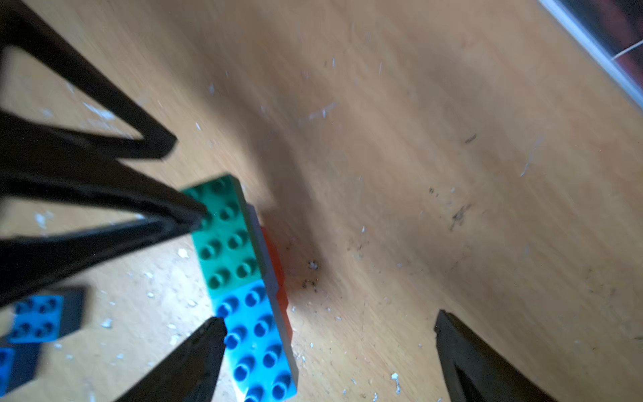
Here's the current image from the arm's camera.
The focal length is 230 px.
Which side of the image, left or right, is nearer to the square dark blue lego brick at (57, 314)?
left
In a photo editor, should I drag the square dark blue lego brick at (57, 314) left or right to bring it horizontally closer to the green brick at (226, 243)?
right
